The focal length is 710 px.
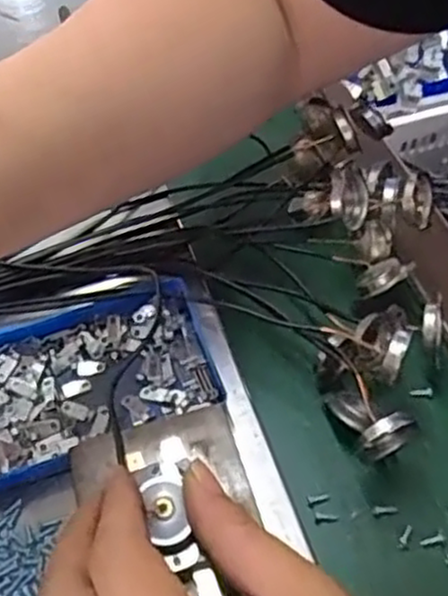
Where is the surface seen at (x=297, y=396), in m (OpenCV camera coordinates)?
(0.033, 0.045, 0.351)

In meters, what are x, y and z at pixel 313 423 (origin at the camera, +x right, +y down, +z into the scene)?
(0.040, 0.056, 0.346)

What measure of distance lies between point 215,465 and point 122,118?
135 mm

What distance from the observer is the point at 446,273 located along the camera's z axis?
377 mm

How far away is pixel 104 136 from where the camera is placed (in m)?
0.236

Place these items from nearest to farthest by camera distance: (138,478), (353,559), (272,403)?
1. (138,478)
2. (353,559)
3. (272,403)

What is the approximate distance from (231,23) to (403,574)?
9.17 inches

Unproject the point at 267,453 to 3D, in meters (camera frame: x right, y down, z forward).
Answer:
(0.017, 0.064, 0.312)

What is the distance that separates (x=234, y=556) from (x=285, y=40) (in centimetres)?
21.6

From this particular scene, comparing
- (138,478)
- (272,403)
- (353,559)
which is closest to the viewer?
(138,478)

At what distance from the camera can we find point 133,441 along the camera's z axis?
28.8 cm

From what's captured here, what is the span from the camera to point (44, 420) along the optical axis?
0.315 meters

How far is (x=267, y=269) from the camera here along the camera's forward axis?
378 millimetres

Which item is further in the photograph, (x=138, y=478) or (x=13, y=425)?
(x=13, y=425)

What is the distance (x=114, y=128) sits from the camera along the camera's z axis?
0.240 metres

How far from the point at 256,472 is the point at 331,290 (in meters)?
0.116

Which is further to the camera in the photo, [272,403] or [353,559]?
[272,403]

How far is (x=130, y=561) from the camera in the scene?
218mm

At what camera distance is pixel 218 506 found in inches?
9.83

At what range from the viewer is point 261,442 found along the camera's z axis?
31.4 centimetres

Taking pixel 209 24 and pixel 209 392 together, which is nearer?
pixel 209 24

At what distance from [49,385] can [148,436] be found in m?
0.063

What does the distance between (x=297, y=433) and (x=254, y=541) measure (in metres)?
0.107
